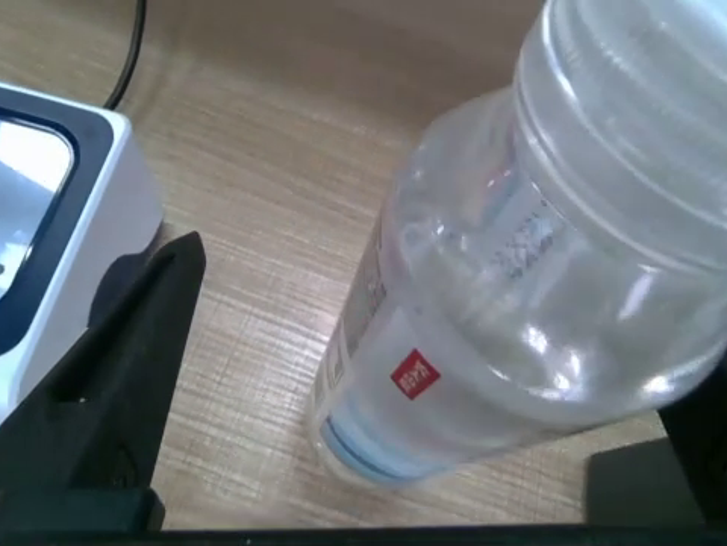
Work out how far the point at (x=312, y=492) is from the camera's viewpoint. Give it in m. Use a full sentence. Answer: The depth of the point at (x=312, y=492) is 0.185 m.
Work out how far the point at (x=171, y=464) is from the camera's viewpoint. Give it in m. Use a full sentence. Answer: The depth of the point at (x=171, y=464) is 0.180 m.
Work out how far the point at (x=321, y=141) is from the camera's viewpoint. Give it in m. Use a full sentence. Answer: The depth of the point at (x=321, y=141) is 0.263 m.
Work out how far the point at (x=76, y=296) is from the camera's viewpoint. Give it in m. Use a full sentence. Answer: The depth of the point at (x=76, y=296) is 0.152 m.
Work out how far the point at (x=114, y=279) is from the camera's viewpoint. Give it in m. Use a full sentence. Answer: The depth of the point at (x=114, y=279) is 0.180 m.
